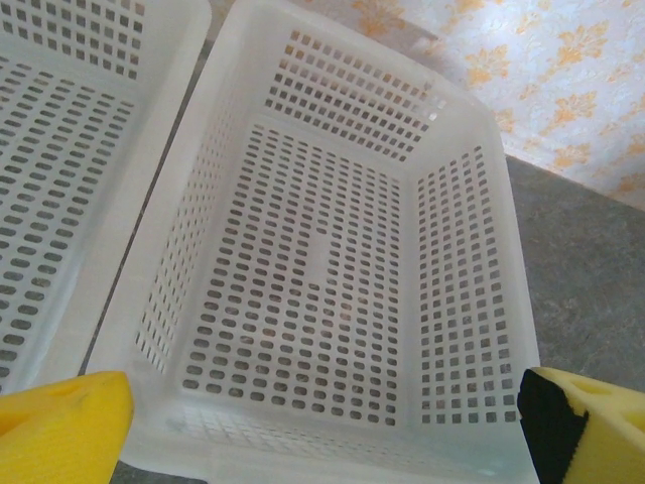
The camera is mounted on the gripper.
### What's nearer the camera in this picture, the white basket at <323, 151> or the spot at <396, 384>?
The spot at <396, 384>.

